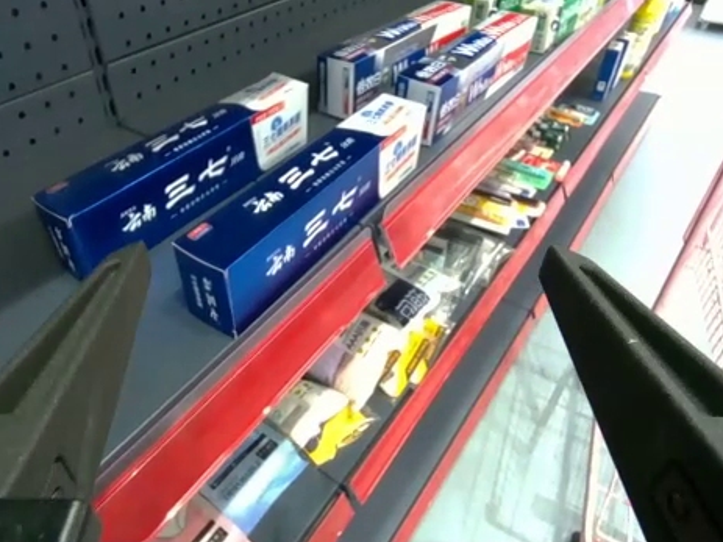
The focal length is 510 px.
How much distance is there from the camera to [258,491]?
2.031 feet

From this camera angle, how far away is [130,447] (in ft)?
0.806

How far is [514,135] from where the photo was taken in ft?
1.857

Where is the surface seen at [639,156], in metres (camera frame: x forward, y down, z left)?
(2.231, -0.461, -1.123)

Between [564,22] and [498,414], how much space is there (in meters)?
0.937

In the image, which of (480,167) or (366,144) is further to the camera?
(480,167)

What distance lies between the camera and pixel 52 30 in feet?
1.449

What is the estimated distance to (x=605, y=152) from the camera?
1969 mm

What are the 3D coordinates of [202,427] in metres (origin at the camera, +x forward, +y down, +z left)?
(0.271, 0.085, 0.086)

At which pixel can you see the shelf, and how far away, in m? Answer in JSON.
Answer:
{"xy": [245, 397], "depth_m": 0.293}

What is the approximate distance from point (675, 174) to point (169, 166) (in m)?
2.307

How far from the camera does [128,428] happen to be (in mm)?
254

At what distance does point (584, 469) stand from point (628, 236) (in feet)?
3.098

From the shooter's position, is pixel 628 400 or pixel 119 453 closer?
pixel 628 400

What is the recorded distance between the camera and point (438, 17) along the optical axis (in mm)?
577

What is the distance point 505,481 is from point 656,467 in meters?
1.231

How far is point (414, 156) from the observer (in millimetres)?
431

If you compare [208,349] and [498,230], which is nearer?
[208,349]
